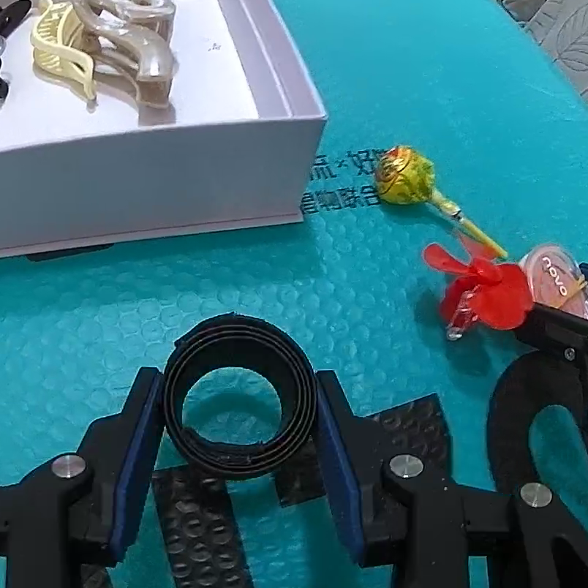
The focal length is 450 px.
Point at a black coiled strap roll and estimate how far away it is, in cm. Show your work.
Pixel: (256, 344)
Edges: (161, 396), (315, 396)
Size in pixels = 315 - 161 = 154 px
Physical size ≈ 3.8 cm
Distance from the camera = focal length * physical size / size in pixels = 450 * 3.8 / 154 = 11.1 cm
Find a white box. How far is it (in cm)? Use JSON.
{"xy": [49, 176], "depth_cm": 14.1}
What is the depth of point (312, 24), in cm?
27.6
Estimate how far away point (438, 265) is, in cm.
15.6
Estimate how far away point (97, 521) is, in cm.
6.6
